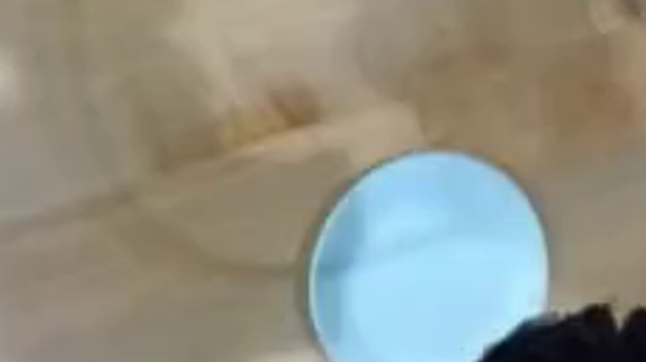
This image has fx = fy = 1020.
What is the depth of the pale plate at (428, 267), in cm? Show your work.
Physical span ~ 11.7 cm
Edge pixels: (315, 342), (525, 191)
Span in the image = sqrt((525 - 315)**2 + (342 - 191)**2) = 259 px
Depth = focal length * physical span / span in the image = 1020 * 11.7 / 259 = 46.1 cm
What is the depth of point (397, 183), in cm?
44.3
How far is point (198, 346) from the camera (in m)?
0.429
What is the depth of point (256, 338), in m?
0.438
